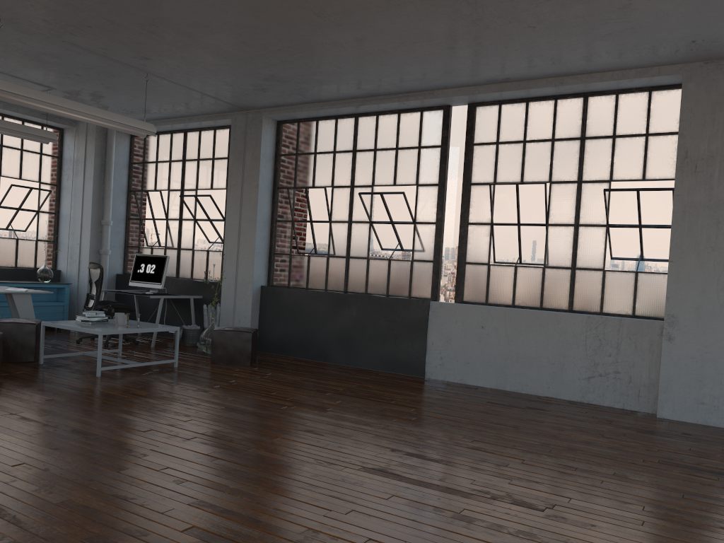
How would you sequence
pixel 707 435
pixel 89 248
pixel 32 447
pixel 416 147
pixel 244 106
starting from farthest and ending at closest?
pixel 89 248
pixel 244 106
pixel 416 147
pixel 707 435
pixel 32 447

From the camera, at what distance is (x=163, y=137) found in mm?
9813

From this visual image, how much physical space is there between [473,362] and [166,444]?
3.87 meters

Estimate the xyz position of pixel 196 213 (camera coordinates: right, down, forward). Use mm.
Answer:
(-2449, -1114, 9299)

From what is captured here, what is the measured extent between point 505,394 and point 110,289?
6655mm

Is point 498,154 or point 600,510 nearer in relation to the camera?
point 600,510

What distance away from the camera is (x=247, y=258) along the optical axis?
27.7 feet

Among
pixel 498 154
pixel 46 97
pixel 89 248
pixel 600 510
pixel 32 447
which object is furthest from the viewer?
pixel 89 248

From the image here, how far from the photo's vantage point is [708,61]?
18.5 ft

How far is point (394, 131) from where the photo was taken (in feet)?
25.2

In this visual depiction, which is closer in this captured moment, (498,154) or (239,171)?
(498,154)

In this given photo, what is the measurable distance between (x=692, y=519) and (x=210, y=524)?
2.43 meters

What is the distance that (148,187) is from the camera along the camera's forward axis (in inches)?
393

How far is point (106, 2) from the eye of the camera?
17.0 feet

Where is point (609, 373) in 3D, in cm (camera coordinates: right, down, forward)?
(245, 84, 621)

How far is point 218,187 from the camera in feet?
30.2

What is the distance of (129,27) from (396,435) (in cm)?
435

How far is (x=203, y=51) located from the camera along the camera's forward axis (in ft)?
20.5

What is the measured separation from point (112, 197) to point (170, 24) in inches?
198

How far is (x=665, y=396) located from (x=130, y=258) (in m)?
8.05

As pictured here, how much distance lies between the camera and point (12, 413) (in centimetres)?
449

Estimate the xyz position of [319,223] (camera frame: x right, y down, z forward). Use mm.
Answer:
(-553, -857, 8242)

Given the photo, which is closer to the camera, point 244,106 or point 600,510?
point 600,510
